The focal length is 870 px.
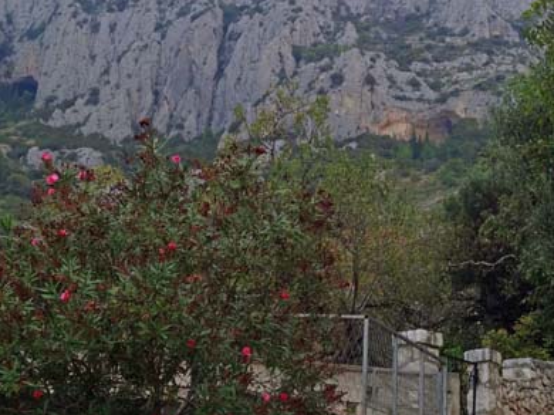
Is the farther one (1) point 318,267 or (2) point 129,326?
(1) point 318,267

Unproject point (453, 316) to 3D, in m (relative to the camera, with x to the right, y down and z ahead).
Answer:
(5.13, 3.15, 25.18)

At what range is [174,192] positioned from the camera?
271 inches

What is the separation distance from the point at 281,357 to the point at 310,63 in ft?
242

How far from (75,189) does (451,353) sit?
1383 cm

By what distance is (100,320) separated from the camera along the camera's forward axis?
19.0ft

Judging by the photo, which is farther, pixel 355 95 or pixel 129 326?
pixel 355 95

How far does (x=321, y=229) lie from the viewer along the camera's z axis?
7.38m

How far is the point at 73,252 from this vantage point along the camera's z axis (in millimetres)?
6458

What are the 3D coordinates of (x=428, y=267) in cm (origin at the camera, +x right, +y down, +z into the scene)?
(432, 172, 2472)

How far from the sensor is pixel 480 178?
26.0m

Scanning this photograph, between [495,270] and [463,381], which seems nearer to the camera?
[463,381]

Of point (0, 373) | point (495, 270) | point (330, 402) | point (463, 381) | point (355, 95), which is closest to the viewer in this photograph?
point (0, 373)

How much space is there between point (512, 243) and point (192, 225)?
16360 mm

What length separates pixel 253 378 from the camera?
6.64 m

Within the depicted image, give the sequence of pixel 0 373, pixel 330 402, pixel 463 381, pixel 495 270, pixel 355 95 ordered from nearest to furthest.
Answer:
pixel 0 373
pixel 330 402
pixel 463 381
pixel 495 270
pixel 355 95

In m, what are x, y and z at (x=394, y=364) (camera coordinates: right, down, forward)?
(1.40, 1.87, 10.47)

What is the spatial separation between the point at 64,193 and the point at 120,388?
4.89 feet

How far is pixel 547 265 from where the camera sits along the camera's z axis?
18880mm

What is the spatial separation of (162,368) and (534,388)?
12.7 m

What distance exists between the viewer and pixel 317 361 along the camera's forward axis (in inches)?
285

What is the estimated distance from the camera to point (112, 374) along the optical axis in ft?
21.1

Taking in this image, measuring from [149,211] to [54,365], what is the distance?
1.30 metres
